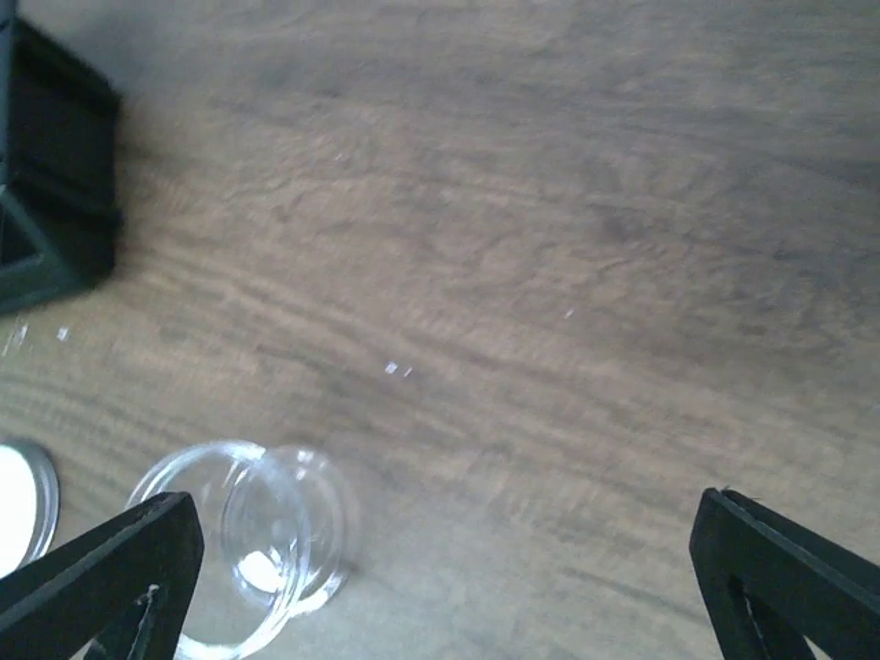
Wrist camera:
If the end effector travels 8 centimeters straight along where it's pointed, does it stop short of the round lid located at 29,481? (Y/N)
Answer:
Y
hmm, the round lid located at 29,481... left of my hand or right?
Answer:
Left
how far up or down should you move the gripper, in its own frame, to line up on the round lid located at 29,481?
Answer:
14.2 centimeters down
